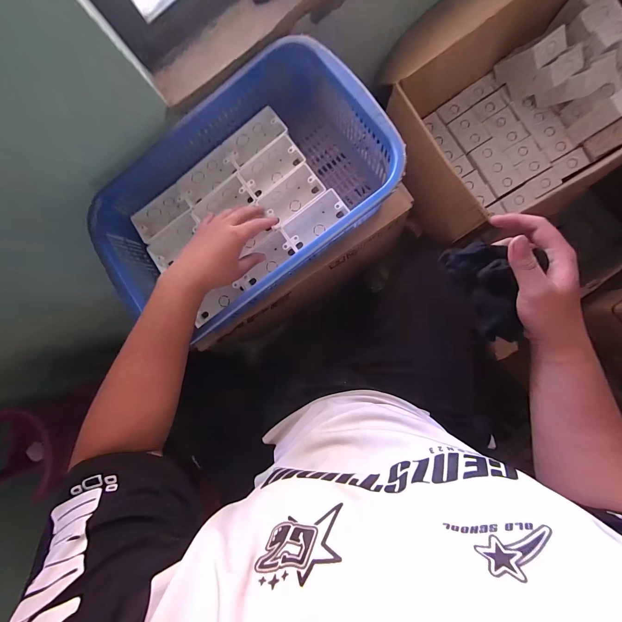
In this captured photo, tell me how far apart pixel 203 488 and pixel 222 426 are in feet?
0.380

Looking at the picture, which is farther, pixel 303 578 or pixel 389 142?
pixel 389 142

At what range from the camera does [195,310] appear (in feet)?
1.251

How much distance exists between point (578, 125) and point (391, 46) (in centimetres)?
41.8

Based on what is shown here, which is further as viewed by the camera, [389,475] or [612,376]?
[612,376]

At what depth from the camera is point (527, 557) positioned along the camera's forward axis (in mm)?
184

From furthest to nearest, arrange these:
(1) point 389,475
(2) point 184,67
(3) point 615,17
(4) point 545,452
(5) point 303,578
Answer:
(3) point 615,17, (2) point 184,67, (4) point 545,452, (1) point 389,475, (5) point 303,578

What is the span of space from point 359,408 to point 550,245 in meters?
0.287

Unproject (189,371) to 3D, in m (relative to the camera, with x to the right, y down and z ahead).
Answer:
(-0.251, 0.126, 0.578)

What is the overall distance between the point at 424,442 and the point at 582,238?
0.948 m

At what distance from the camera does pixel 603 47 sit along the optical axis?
508mm

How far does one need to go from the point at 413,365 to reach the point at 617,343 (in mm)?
392

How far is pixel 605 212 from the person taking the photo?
77.6cm

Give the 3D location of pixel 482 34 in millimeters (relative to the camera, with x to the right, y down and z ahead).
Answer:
(433, -701, 708)

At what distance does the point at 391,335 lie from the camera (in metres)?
0.545

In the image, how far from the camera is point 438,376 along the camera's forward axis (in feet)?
1.634

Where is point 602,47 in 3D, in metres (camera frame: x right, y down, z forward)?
(0.531, -0.479, 0.509)

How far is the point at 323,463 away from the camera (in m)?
0.316

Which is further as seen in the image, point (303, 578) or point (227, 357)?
point (227, 357)

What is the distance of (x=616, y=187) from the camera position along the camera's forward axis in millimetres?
742

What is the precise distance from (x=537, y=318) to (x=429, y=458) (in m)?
0.189

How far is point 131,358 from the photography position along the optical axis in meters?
0.332

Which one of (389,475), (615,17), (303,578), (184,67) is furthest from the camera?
(615,17)
